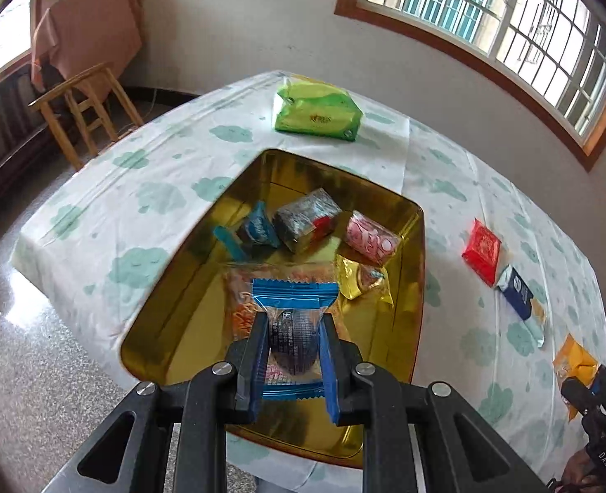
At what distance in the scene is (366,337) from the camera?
0.202 metres

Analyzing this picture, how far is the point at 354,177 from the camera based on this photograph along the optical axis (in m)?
0.248

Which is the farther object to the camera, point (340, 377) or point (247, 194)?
point (247, 194)

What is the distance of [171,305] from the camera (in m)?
0.172

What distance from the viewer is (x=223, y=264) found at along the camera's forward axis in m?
0.216

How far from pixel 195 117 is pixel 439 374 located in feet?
1.611

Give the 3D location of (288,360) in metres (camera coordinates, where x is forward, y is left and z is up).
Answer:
(0.114, 0.007, -0.055)

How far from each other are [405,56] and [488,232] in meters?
1.037

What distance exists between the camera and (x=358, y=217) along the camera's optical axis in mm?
233

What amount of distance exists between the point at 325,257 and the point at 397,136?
348 millimetres

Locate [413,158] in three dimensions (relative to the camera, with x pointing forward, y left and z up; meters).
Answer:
(0.407, -0.198, 0.159)

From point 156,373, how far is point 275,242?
5.95 inches

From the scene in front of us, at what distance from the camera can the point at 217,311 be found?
0.191m

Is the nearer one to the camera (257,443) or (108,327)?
(257,443)

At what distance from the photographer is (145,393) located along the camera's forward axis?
0.197ft

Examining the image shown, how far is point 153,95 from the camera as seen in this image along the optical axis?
5.121ft

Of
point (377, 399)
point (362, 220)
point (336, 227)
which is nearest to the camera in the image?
point (377, 399)

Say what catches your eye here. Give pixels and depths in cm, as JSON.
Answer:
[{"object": "open toffee tin", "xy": [418, 289], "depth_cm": 18.5}]
